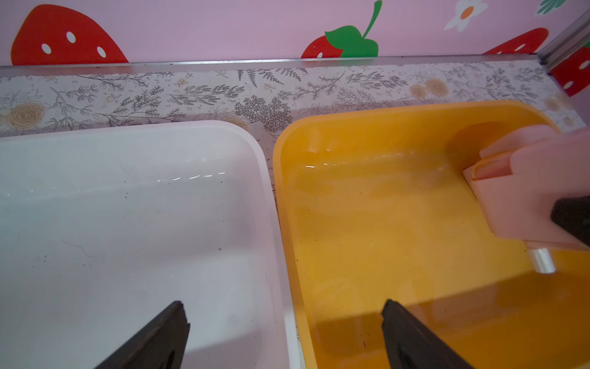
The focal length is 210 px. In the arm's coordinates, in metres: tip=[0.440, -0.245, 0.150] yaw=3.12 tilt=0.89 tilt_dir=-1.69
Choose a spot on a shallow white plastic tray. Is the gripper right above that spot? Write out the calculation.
Shallow white plastic tray: at (127, 223)
Spot straight below the gripper: (278, 299)
Error right in the picture ≈ -0.162 m
Error up in the picture ≈ 0.070 m
Picture right, in the arm's axes = (cos(yaw), sin(yaw)) = (cos(3.12), sin(3.12)) = (-1.000, 0.022)
Picture up, in the arm's axes = (-sin(yaw), cos(yaw)) = (-0.022, -1.000)
Move = error right × picture right + error up × picture up = -0.162 × (-1.000, 0.022) + 0.070 × (-0.022, -1.000) = (0.160, -0.074) m
Goal = tip + move = (0.440, -0.245) + (0.160, -0.074) = (0.600, -0.319) m
Length of the move = √(0.160² + (-0.074)²) = 0.176 m
Lined up (within 0.02 m)? 0.176 ≥ 0.02, so no
